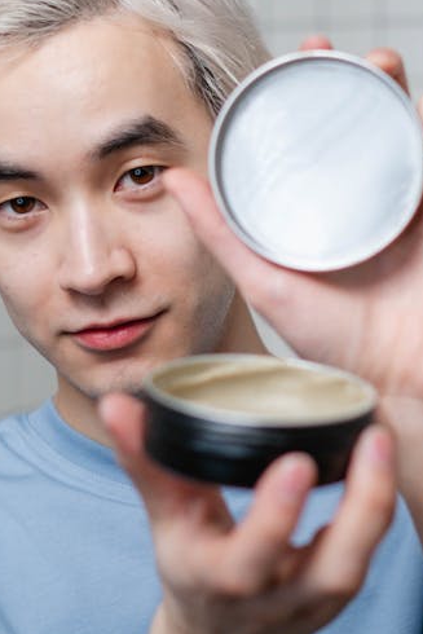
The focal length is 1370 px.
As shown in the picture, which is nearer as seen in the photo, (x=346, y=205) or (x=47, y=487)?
(x=346, y=205)

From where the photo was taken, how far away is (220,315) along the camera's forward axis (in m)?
1.04

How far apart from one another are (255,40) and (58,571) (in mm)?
450

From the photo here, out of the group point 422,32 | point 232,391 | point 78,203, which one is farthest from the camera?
point 422,32

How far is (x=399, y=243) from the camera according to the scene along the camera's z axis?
2.71 feet

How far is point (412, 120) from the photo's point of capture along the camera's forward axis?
79 centimetres

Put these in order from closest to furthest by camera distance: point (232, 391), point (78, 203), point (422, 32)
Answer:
point (232, 391), point (78, 203), point (422, 32)

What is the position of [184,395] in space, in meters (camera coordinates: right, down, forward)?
(-0.01, 0.04, 0.72)

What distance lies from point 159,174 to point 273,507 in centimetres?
45

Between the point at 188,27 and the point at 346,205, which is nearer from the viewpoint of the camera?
the point at 346,205

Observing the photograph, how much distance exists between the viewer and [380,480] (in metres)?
0.61

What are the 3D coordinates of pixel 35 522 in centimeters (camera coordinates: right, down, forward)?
(-13, 16, 107)

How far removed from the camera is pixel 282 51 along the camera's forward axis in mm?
2980

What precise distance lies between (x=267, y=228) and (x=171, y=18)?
0.30 meters

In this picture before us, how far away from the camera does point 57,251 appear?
973 mm

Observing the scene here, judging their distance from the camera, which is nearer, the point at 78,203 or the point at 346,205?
the point at 346,205

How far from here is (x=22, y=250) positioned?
992 mm

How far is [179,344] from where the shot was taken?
3.25ft

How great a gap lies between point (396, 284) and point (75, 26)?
0.34 m

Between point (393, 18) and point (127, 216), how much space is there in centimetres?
211

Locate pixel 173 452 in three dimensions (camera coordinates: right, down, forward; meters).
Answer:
(-0.02, 0.06, 0.62)

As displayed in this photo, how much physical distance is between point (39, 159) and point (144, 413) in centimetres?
37

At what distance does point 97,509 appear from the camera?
1.06m
